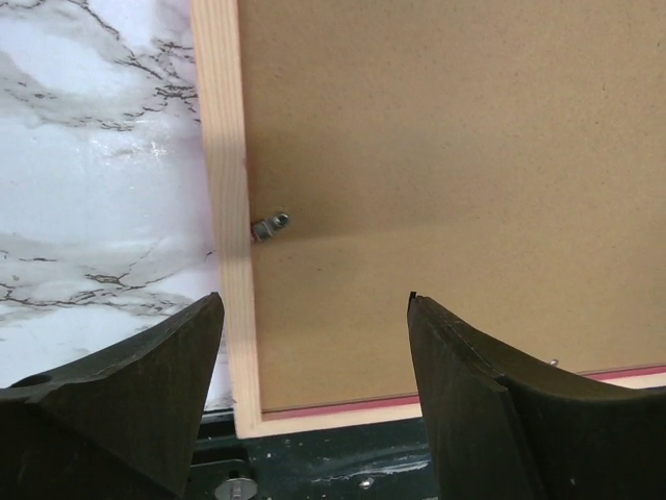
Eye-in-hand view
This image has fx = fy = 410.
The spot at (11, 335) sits 19.3 centimetres from the camera.
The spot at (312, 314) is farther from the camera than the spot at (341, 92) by 5.5 centimetres.
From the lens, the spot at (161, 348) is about 9.6 centimetres away.
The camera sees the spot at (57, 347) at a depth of 20.1 centimetres.
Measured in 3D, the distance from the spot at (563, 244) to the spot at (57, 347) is 26.6 centimetres.
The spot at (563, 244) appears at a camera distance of 21.7 centimetres.
